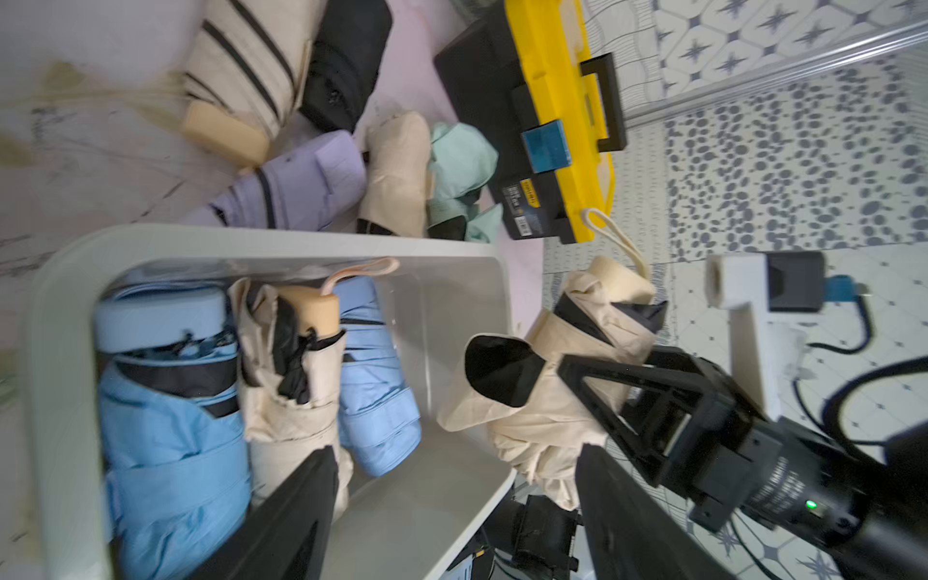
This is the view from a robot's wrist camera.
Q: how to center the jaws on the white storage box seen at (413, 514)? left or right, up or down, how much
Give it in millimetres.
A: Left: 35 millimetres, down: 188 millimetres.
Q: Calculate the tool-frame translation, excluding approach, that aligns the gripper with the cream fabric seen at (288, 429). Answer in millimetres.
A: Left: 108 millimetres, down: 85 millimetres.
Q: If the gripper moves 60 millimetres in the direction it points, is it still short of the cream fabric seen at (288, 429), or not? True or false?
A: True.
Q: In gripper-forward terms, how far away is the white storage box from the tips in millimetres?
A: 94 millimetres.
